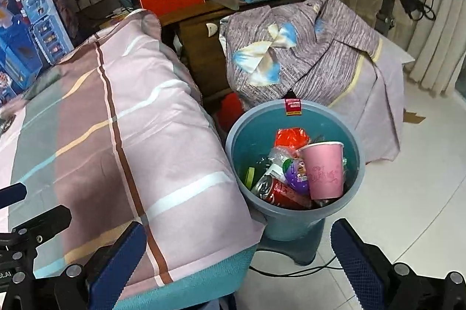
**Question:** Want the pink paper cup farther from the image centre? Push it from which side, left or right?
**Answer:** left

**Question:** After a pan to centre the pink paper cup that goes twice as far as needed, on which side of centre does the pink paper cup end up, left or right?
**Answer:** left

